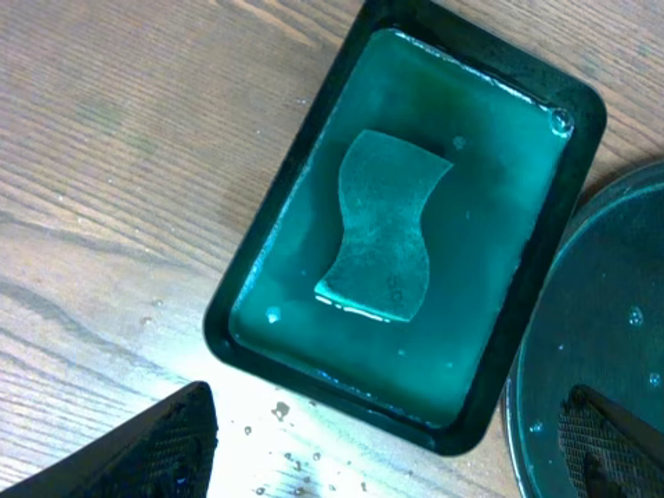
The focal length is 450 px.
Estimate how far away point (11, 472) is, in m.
0.273
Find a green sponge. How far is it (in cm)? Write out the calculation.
Position in the image: (383, 227)
Edge pixels: (365, 315), (401, 140)
Span in pixels = √((401 − 365)² + (315 − 140)²) = 179 px
Actual span ≈ 11.7 cm
Distance = focal length × actual span ÷ span in pixels = 450 × 11.7 ÷ 179 = 29.4 cm
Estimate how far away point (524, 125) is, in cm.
34.2
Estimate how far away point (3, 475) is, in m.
0.272
